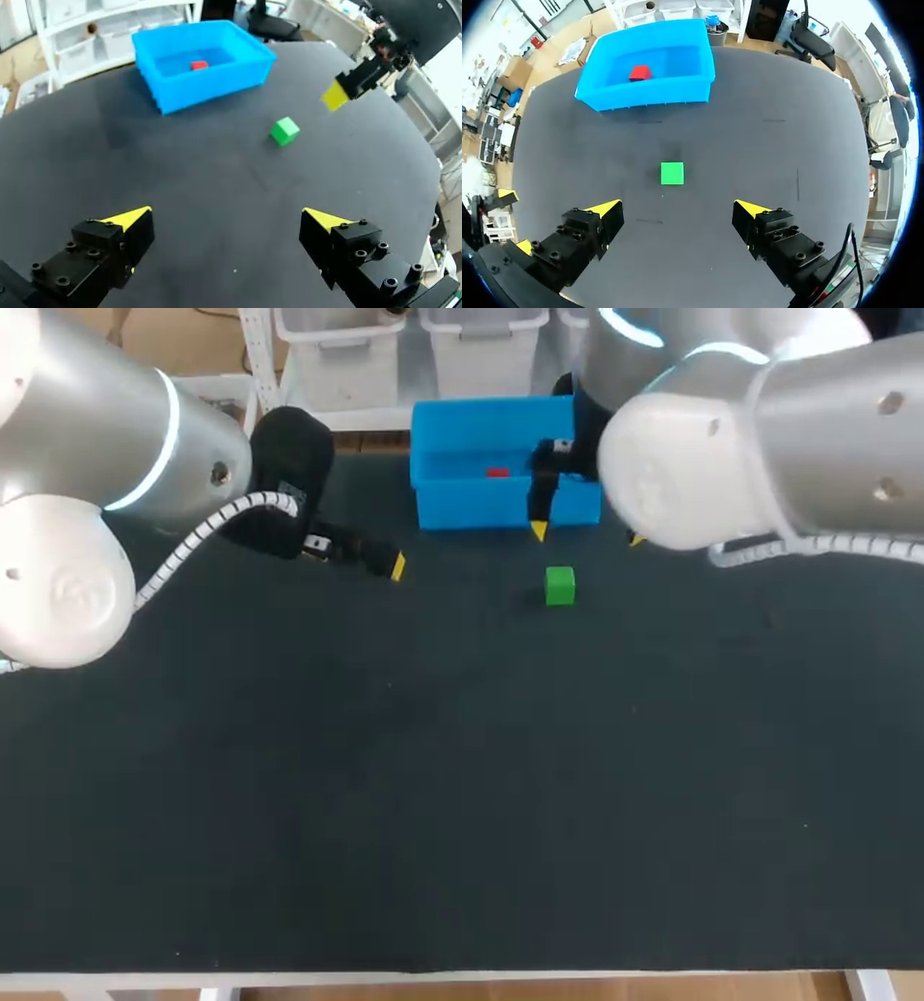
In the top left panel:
Input: the green cube at pixel (285, 130), width
Give it in m. No need to be exact.
Output: The green cube at pixel (285, 130): about 0.04 m.
Input: Find the distance between the green cube at pixel (285, 130) and the camera. Give it in m. No need to be exact.
Output: It's about 0.30 m away.
Input: distance from camera to the box at pixel (199, 89) (m)? No need to be exact.
Output: About 0.31 m from the camera.
